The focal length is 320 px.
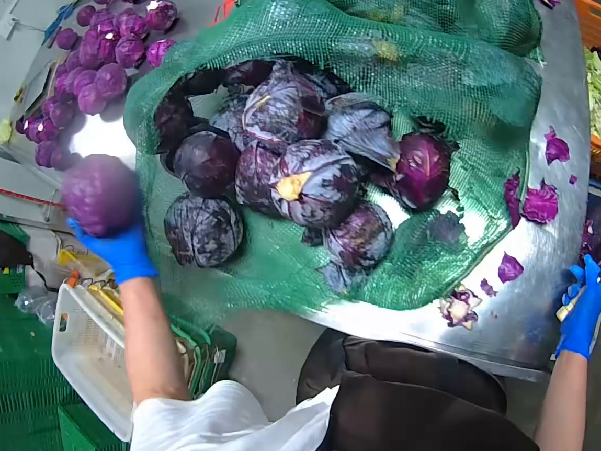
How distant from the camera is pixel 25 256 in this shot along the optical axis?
154.0 cm

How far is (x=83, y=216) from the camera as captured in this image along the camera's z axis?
377 millimetres

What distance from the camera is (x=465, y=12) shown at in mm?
427

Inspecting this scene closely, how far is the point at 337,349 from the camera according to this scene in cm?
47.1

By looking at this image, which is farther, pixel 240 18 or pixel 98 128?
pixel 98 128

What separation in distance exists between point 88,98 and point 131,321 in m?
0.895

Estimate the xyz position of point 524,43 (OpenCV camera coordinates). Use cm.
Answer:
(44.9, -35.5, 45.2)

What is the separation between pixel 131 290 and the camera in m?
0.415

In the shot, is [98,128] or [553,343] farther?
[98,128]

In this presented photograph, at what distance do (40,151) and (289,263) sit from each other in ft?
3.767

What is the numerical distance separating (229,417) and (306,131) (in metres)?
0.386

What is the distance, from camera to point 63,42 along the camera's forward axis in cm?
123.5

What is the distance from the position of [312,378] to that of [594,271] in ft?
1.567

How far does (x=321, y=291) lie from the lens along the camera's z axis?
0.539 metres

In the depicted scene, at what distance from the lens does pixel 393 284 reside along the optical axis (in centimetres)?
50.9

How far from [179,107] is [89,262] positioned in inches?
68.25

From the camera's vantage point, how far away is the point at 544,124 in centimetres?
47.4

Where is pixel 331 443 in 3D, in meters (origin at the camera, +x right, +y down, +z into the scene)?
(0.023, 0.176, 0.215)

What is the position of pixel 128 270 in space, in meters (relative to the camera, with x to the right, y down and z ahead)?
(-0.267, 0.075, 0.448)

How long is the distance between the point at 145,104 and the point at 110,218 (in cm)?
20.8
